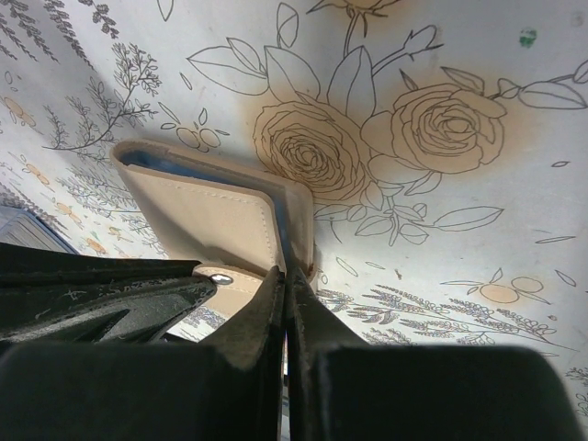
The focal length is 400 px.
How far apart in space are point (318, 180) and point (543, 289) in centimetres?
7.7

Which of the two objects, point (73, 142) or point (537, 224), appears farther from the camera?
point (73, 142)

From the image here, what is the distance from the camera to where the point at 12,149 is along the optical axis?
224 mm

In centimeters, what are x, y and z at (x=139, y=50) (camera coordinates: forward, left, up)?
(12.0, 4.7, 5.2)

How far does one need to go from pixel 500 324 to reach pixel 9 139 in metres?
0.256

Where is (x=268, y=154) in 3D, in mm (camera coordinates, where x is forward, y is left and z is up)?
(130, 8, 21)

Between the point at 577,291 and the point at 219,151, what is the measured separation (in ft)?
0.396

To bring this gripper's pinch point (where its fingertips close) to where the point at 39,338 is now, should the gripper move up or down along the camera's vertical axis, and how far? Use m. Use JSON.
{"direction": "down", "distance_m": 0.020}

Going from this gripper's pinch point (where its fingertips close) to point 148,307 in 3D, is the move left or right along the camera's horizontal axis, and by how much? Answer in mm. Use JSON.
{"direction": "left", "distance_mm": 53}

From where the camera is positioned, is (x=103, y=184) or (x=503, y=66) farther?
(x=103, y=184)

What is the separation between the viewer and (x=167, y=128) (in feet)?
0.470

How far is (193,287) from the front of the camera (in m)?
0.156

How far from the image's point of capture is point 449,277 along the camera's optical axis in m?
0.138

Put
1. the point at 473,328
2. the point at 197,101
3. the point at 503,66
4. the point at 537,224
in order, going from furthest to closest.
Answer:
the point at 473,328 > the point at 197,101 > the point at 537,224 > the point at 503,66

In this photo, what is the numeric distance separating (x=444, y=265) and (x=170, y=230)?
0.348 ft

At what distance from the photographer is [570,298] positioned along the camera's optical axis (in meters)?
0.119

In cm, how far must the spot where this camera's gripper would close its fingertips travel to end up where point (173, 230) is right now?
5.1

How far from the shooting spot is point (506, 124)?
87 mm

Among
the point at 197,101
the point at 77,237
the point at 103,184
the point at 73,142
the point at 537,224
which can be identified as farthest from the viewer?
the point at 77,237

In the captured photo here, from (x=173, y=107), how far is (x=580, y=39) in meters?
0.111

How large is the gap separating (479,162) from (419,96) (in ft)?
0.075

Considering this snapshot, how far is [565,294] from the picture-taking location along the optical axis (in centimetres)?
11.9

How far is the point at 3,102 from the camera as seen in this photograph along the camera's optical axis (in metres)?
0.185

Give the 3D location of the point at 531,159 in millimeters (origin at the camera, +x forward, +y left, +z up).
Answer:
(91, -54, 14)

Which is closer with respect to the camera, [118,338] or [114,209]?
[118,338]

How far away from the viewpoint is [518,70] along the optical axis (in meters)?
0.078

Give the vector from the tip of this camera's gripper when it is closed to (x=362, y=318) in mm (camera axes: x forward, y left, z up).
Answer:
(41, -36, -27)
